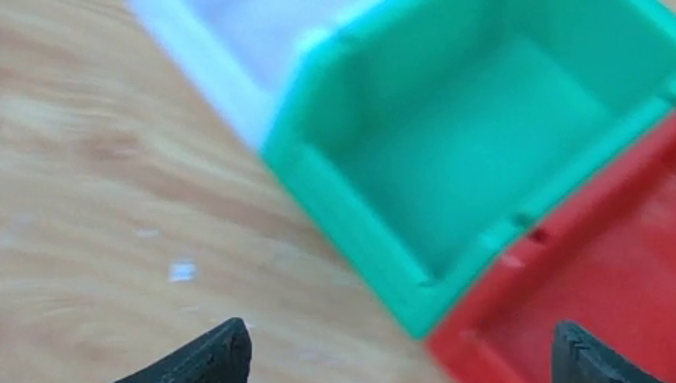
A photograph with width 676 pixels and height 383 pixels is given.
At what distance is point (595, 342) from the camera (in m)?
0.119

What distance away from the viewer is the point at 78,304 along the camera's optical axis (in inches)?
13.46

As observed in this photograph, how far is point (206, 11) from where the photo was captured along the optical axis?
1.310ft

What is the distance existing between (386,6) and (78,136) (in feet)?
0.623

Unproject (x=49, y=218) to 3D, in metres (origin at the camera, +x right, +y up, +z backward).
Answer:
(-0.148, -0.016, -0.364)

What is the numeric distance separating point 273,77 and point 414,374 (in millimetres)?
183

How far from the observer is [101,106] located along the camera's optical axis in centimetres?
39.1

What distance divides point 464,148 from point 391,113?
0.144 feet

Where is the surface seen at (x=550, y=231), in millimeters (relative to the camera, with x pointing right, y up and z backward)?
(83, -15, -249)

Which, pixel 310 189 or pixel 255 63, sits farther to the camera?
pixel 255 63

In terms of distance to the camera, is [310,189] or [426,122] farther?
[426,122]

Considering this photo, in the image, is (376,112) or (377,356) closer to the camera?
(377,356)

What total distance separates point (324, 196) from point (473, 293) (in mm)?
87

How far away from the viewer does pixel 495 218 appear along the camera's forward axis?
33.5 centimetres

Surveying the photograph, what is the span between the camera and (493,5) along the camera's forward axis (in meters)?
0.344

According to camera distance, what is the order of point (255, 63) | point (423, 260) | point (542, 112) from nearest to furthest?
point (423, 260), point (542, 112), point (255, 63)

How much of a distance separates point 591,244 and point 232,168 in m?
0.194

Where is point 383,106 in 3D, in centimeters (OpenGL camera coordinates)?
(2.5, 4.4, -34.9)

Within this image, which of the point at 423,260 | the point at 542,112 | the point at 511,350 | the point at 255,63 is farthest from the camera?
the point at 255,63

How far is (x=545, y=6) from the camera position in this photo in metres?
0.347

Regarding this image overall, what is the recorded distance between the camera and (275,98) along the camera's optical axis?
0.314 m

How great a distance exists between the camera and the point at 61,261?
1.159ft

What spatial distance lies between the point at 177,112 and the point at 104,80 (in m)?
0.049
